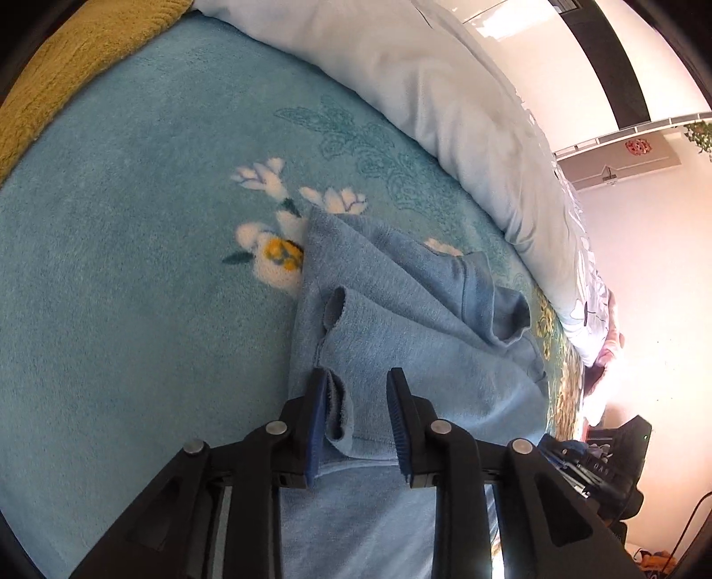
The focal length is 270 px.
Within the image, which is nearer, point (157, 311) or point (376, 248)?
point (157, 311)

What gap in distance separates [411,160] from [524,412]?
0.924 ft

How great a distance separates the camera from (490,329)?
0.21m

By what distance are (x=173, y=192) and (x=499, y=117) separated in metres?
0.36

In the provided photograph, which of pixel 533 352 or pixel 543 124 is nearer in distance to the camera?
pixel 533 352

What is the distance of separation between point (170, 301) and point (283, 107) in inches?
5.90

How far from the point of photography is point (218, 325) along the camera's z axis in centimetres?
11.9

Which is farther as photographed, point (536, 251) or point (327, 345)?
point (536, 251)

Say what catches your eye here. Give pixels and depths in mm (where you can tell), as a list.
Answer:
- blue garment [401,330]: 155 mm
- pale duvet [423,89]: 180 mm
- teal floral blanket [134,267]: 96 mm
- mustard knit [67,67]

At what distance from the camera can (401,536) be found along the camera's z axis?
144 millimetres

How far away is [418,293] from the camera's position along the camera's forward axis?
0.563 feet

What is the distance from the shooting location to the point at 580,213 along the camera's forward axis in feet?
3.25

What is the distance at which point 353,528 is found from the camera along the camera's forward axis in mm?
126

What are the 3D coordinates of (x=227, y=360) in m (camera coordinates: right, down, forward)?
(-0.061, 0.026, 0.119)

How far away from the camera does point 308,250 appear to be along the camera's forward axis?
143 mm

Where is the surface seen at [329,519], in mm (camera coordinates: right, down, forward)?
(-14, 124, 122)

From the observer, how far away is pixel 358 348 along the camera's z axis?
0.14m

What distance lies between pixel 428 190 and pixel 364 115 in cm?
9.1
